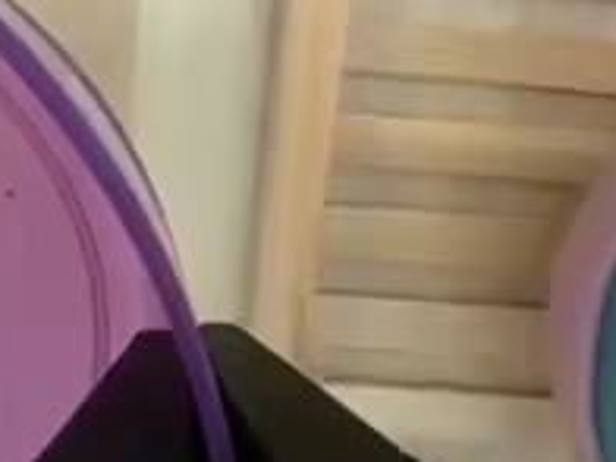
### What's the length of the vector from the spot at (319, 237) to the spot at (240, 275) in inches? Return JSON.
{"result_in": 1.1}

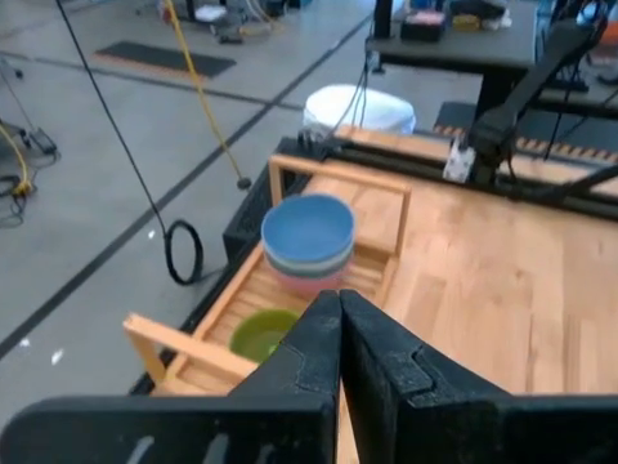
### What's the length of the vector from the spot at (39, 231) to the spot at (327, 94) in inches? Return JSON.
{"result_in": 63.7}

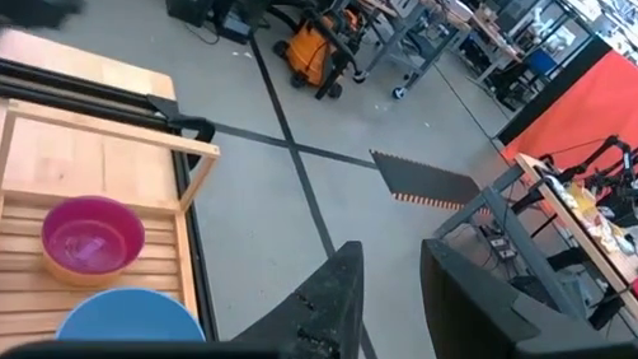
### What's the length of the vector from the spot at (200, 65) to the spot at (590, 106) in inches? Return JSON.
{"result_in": 153.1}

